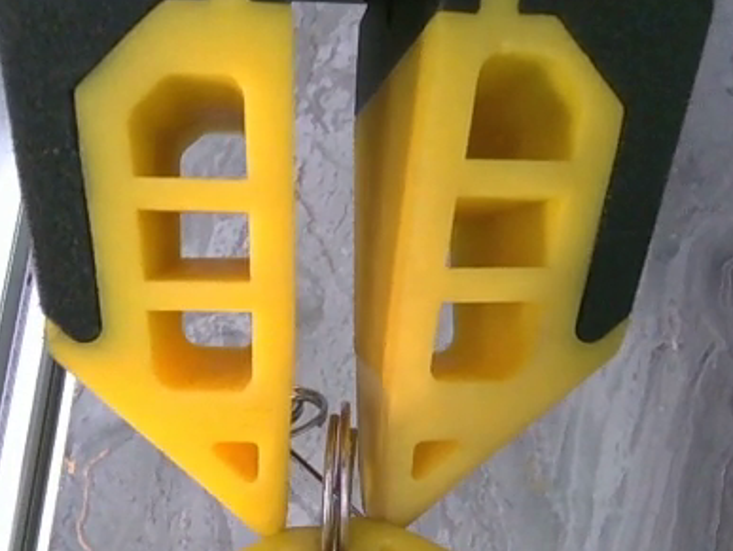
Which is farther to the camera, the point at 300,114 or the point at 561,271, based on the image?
the point at 300,114

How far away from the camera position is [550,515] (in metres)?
0.27

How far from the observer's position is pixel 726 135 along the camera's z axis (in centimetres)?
31.8

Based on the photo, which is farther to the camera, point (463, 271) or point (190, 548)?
point (190, 548)

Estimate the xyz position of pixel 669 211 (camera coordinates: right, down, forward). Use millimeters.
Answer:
(122, -26, 306)

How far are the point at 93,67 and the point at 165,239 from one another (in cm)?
2.0

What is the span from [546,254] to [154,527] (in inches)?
8.42

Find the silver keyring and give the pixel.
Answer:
[338,470]

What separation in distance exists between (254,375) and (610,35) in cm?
5.0

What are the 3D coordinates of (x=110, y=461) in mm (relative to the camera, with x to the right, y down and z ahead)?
(-90, 66, 255)

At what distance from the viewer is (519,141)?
0.08 meters

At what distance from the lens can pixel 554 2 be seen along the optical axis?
0.230ft

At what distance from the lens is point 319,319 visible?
27.7 centimetres

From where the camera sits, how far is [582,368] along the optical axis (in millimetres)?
86

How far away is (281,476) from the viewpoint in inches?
3.36

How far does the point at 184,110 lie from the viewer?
7.8 cm

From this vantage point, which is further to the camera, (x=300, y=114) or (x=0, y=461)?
(x=300, y=114)
